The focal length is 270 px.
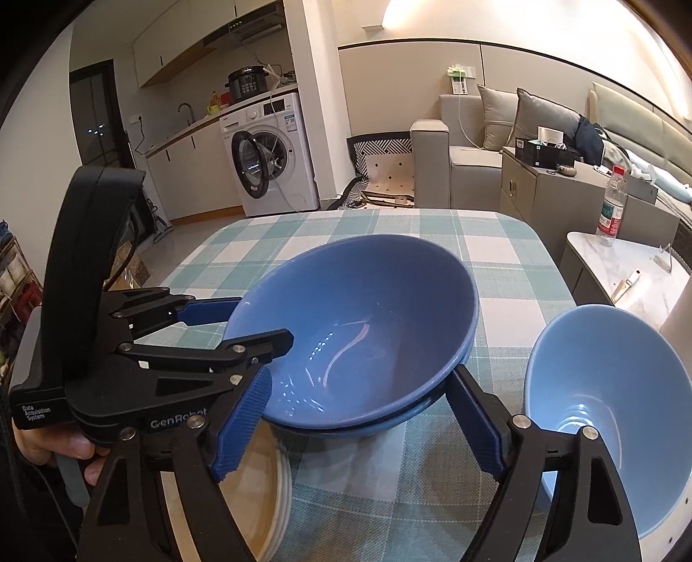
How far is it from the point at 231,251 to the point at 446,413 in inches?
17.96

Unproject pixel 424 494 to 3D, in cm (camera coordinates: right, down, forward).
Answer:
(4.7, 13.8, 14.5)

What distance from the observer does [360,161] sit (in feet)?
6.23

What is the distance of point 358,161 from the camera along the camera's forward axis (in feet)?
6.23

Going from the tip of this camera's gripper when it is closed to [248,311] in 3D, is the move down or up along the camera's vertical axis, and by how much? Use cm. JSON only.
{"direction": "up", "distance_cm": 2.7}

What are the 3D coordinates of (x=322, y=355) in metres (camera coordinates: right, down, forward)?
(-0.029, 0.045, 0.206)

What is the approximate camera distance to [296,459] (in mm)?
178

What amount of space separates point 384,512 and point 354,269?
193mm

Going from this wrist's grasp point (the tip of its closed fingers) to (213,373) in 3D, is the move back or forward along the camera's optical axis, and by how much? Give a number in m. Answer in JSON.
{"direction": "back", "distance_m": 0.028}

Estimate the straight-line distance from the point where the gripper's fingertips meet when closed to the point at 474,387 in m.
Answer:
0.06

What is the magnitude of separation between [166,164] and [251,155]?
1132 millimetres

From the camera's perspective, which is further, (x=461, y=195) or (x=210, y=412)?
(x=461, y=195)

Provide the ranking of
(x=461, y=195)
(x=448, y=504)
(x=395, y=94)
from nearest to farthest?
(x=448, y=504)
(x=461, y=195)
(x=395, y=94)

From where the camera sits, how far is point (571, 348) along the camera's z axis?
0.14 m

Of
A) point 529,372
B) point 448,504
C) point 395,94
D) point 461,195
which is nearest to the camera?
point 529,372

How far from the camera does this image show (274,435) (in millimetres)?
144

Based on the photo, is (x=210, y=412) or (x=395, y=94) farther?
(x=395, y=94)

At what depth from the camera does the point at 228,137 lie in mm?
1396

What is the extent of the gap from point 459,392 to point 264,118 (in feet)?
5.84

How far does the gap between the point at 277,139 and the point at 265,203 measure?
0.49 m

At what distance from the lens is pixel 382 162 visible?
6.172 feet

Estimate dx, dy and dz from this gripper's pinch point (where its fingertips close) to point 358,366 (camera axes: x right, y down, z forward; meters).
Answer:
(-0.001, 0.014, 0.064)

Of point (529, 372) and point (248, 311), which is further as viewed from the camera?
point (248, 311)

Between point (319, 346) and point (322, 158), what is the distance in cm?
157.6

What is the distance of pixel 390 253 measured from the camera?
0.21 m

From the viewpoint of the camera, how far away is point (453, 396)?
10.1 cm

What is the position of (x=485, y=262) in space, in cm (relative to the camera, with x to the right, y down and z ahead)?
(17.6, -5.1, 33.4)
